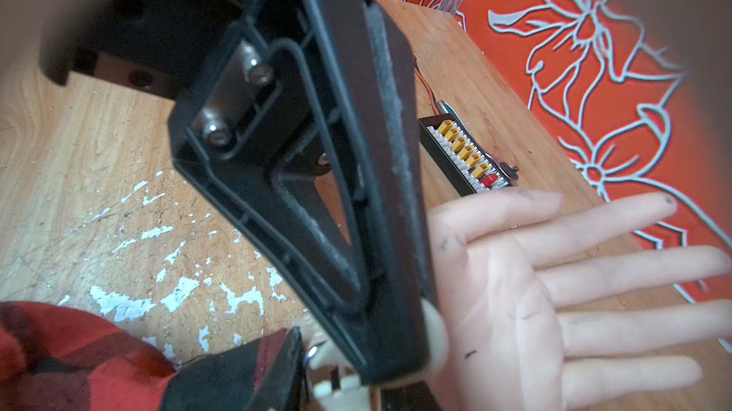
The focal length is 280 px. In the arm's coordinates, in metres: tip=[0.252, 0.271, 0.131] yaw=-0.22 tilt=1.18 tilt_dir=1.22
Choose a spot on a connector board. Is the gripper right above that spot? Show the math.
Connector board: pixel (475, 173)
Spot straight below the gripper: (285, 384)
Error right in the picture ~ 0.199 m
Error up in the picture ~ 0.206 m
Picture right, in the arm's axes = (cos(yaw), sin(yaw)) = (cos(-0.22), sin(-0.22)) = (0.976, -0.218)
Picture up, in the arm's axes = (-sin(yaw), cos(yaw)) = (0.218, 0.976)
Move = error right * picture right + error up * picture up = 0.199 * (0.976, -0.218) + 0.206 * (0.218, 0.976) = (0.239, 0.158) m
New position = tip + move = (0.252, 0.271) + (0.239, 0.158) = (0.491, 0.429) m
Length of the move = sqrt(0.239**2 + 0.158**2) = 0.287 m
Lined up (within 0.02 m)? 0.287 >= 0.02, so no
